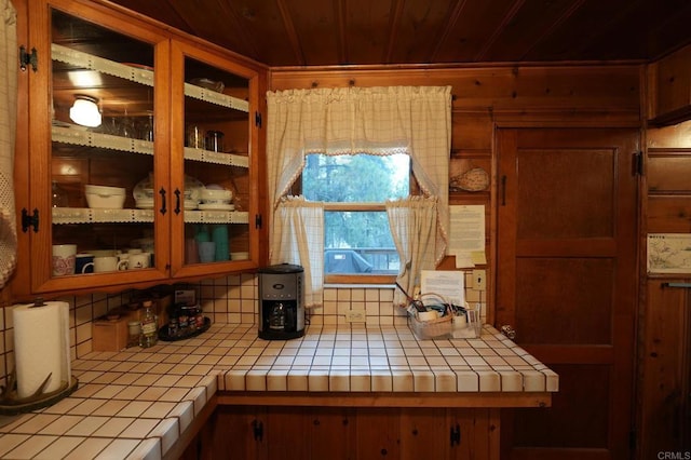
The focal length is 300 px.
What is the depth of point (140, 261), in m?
1.198
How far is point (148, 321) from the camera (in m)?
1.357
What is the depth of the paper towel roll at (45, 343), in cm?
92.4
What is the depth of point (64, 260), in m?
1.037
